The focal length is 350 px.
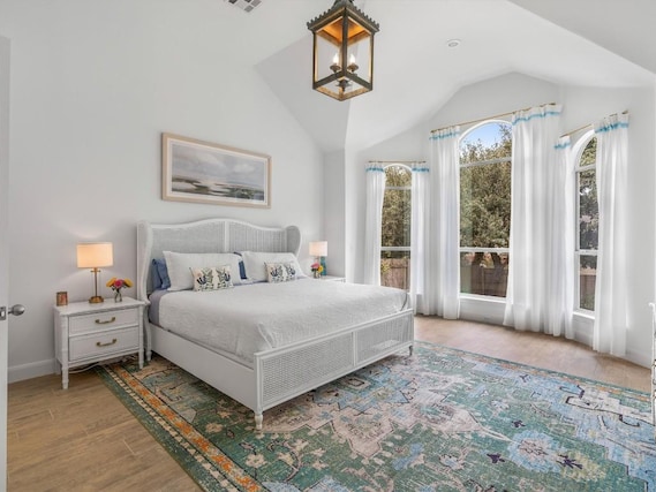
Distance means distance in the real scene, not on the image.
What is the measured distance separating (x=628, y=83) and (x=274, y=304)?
4050 mm

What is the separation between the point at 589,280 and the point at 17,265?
593 centimetres

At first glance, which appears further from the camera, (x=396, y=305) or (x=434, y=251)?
(x=434, y=251)

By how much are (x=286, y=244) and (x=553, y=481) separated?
12.8 feet

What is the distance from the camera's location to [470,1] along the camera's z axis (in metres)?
3.25

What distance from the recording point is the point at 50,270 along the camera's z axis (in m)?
3.12

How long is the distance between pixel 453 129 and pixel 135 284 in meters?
4.70

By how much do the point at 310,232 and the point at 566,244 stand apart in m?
3.44

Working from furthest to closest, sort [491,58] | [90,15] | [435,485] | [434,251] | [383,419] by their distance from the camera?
[434,251]
[491,58]
[90,15]
[383,419]
[435,485]

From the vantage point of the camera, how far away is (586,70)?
11.8ft

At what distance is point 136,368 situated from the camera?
10.5ft

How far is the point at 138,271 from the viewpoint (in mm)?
3555

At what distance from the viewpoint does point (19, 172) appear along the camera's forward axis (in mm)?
2930

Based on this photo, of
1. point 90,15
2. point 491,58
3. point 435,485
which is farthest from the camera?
point 491,58

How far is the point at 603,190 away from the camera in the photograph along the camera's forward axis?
3.69 metres

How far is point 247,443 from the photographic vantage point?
6.75 feet

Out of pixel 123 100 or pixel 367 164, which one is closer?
pixel 123 100

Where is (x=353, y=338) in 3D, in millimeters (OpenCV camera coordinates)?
(212, 770, 2877)

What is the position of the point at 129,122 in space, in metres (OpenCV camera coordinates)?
(-2.05, -1.27, 3.57)

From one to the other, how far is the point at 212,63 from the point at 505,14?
3.22 metres

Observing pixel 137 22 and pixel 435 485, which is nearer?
pixel 435 485

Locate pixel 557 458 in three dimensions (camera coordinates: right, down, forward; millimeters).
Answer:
(1294, 1197, 1949)

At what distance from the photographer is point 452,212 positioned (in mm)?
5144
